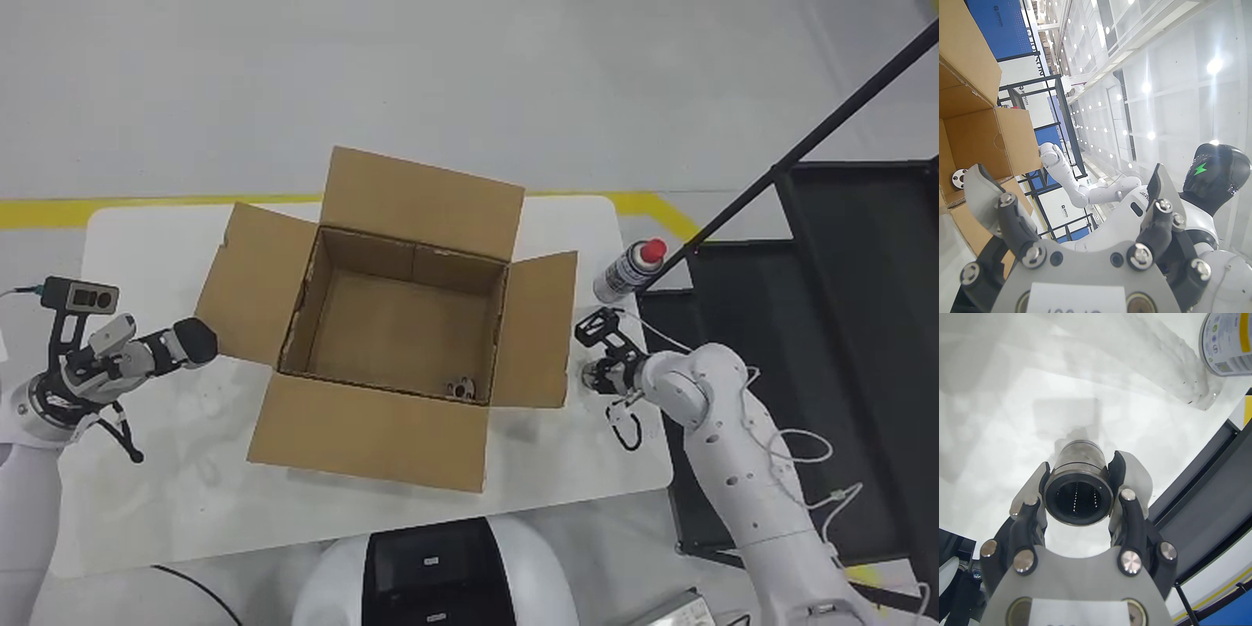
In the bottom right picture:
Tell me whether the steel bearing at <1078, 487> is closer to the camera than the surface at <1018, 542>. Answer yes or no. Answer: no
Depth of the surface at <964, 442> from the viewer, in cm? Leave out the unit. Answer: 14.1
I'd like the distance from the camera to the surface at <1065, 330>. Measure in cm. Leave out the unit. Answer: 10.8
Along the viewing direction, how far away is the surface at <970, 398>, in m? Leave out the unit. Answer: 0.122
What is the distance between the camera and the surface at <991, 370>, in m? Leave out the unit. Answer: 0.114
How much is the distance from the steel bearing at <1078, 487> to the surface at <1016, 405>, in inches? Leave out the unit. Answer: 4.0
